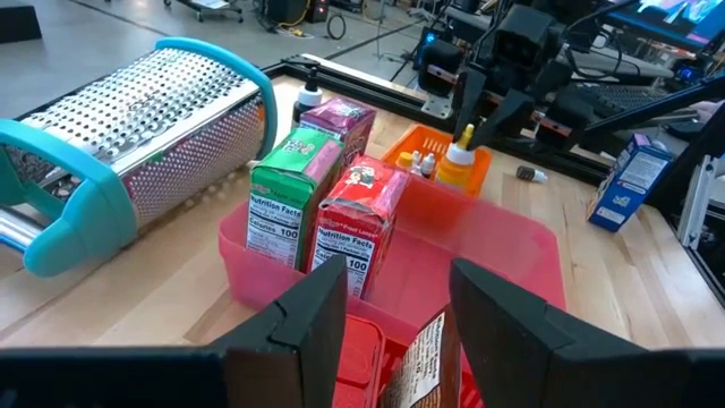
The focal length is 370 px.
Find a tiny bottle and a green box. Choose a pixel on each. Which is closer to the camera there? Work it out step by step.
Tiny bottle: pixel (457, 163), depth: about 38.6 cm
Green box: pixel (296, 173), depth: about 21.9 cm
Depths: 21.9 < 38.6
Closer: green box
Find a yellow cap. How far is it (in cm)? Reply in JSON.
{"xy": [465, 141], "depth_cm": 37.2}
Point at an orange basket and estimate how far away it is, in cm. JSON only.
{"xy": [426, 141], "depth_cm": 51.3}
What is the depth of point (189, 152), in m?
0.312
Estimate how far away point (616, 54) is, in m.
1.068
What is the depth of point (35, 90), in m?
2.061
